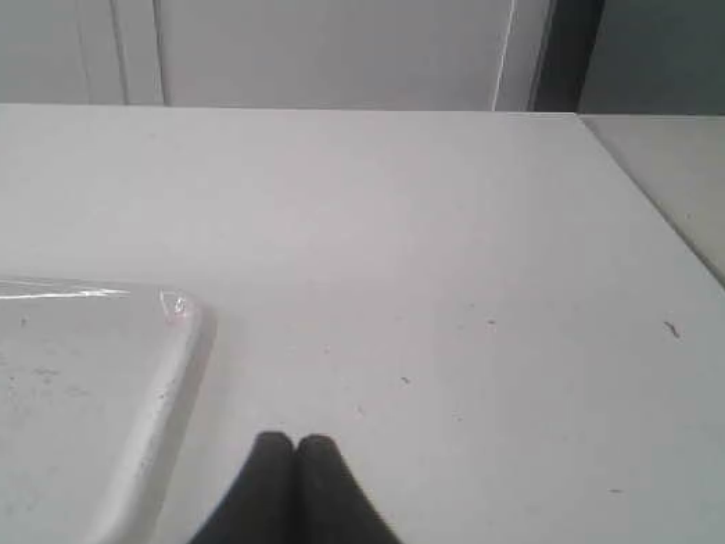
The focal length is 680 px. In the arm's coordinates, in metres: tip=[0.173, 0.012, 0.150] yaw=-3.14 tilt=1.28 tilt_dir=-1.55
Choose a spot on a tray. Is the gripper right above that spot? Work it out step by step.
Tray: pixel (151, 417)
Going straight down, the gripper lands: below the image
Error right in the image ≈ -0.078 m
Error up in the image ≈ 0.166 m
Image right, in the arm's axes = (cos(yaw), sin(yaw)) = (cos(-3.14), sin(-3.14)) = (-1.000, -0.002)
Image up, in the arm's axes = (-sin(yaw), cos(yaw)) = (0.002, -1.000)
Move = error right × image right + error up × image up = -0.078 × (-1.000, -0.002) + 0.166 × (0.002, -1.000) = (0.078, -0.166) m
New position = tip + move = (0.173, 0.012) + (0.078, -0.166) = (0.251, -0.154) m
Length of the move = √(0.078² + (-0.166)²) = 0.183 m
Lined up (within 0.02 m)? 0.183 ≥ 0.02, so no
